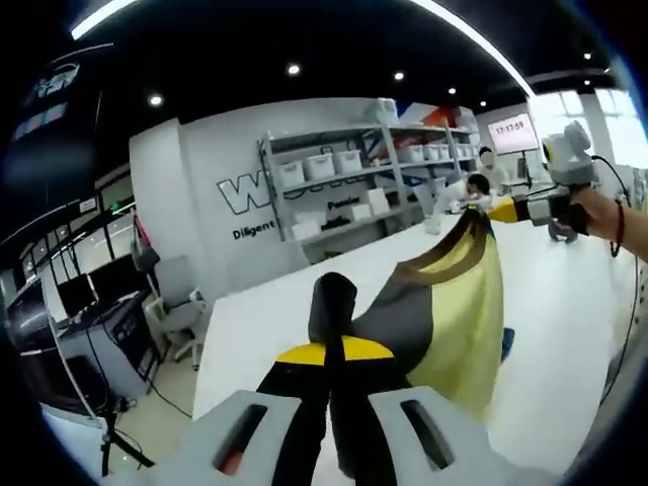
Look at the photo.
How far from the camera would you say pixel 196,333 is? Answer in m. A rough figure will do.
1.7
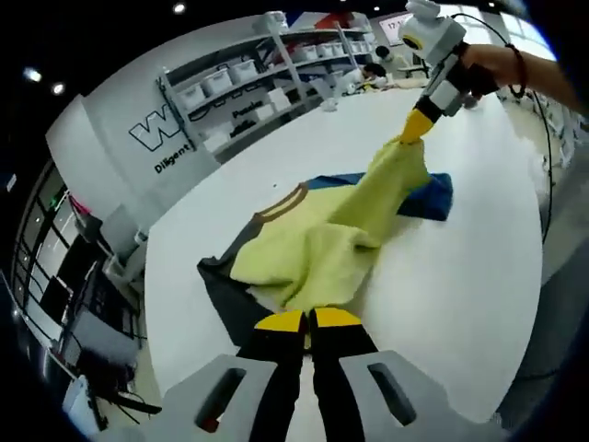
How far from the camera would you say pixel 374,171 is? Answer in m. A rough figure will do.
0.2
